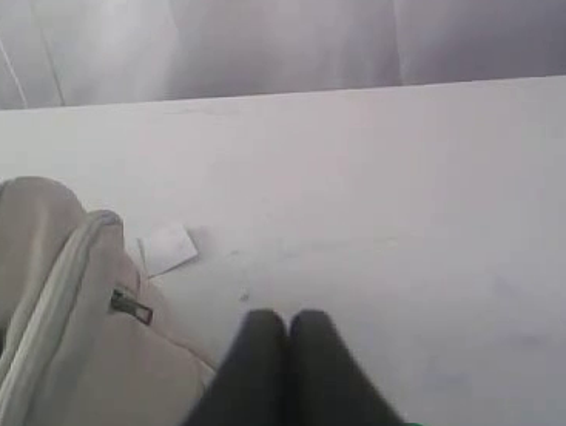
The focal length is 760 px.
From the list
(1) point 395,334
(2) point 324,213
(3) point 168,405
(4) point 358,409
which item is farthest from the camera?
(2) point 324,213

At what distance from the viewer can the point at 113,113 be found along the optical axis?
2.738 feet

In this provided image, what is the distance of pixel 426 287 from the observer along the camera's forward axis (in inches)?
21.73

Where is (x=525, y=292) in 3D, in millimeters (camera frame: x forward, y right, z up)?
(536, 168, -55)

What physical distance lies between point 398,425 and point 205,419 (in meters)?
0.021

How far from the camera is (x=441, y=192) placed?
2.100ft

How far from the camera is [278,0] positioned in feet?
2.677

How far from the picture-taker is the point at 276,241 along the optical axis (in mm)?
618

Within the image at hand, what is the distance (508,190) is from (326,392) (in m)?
0.568

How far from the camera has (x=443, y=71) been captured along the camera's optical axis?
846 millimetres

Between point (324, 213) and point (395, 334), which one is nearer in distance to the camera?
point (395, 334)

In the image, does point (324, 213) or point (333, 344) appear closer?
point (333, 344)

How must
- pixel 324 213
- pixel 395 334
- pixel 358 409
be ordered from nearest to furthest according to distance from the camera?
pixel 358 409 → pixel 395 334 → pixel 324 213

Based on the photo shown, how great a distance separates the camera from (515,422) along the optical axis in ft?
1.496

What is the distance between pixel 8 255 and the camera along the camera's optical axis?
340 millimetres

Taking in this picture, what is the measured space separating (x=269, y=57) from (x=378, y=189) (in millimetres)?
277

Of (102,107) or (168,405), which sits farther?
(102,107)

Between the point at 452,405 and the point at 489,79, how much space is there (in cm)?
47.7

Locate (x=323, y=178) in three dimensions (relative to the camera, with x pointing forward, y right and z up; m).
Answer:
(0.680, 0.036, 0.031)

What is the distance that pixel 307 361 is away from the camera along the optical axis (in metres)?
0.099

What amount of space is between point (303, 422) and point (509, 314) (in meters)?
0.459

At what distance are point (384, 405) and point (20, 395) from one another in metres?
0.219

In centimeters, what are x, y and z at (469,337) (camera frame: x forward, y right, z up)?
(51.0, 12.3, -8.2)
